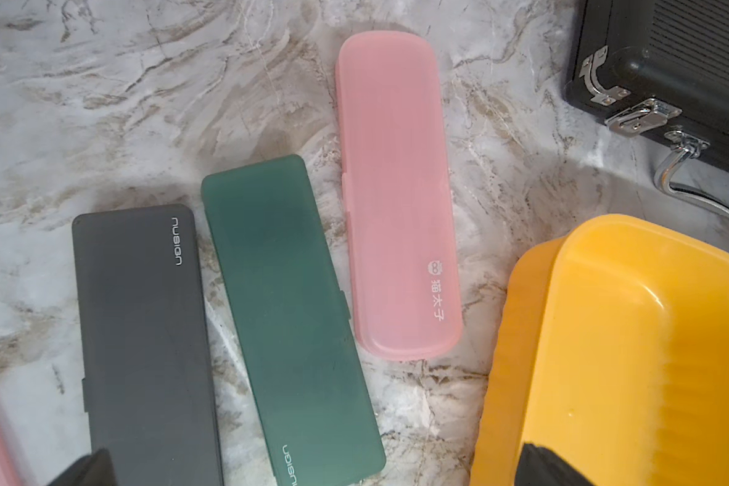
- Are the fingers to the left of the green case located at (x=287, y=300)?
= no
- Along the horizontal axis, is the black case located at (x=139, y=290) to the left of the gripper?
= yes
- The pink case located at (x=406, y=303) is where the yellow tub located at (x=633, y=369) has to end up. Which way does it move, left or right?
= left
